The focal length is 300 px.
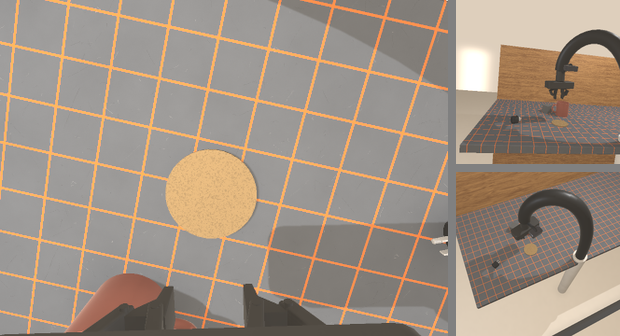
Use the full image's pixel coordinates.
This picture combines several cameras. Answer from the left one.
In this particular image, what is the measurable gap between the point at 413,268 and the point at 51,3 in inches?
16.43

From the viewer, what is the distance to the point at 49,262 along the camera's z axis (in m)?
0.304

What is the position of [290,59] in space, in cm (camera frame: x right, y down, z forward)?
(5.9, -9.6, 26.5)

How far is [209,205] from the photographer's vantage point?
285 millimetres

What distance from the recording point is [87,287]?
0.308 meters

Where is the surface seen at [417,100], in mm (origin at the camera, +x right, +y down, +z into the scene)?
(172, -60, 267)

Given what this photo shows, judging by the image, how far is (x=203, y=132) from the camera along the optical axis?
0.911 feet

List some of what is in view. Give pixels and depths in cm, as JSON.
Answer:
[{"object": "coaster", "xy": [211, 193], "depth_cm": 28.3}]

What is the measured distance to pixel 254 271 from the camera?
0.299 m

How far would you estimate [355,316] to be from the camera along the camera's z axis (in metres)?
0.304

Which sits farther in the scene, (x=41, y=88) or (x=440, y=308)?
(x=440, y=308)

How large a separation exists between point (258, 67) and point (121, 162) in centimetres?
15.5

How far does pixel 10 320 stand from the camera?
12.49 inches

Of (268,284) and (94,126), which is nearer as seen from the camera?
(94,126)

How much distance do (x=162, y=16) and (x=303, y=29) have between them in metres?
0.123

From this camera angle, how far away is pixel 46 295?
0.311 metres

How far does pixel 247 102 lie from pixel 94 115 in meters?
0.144
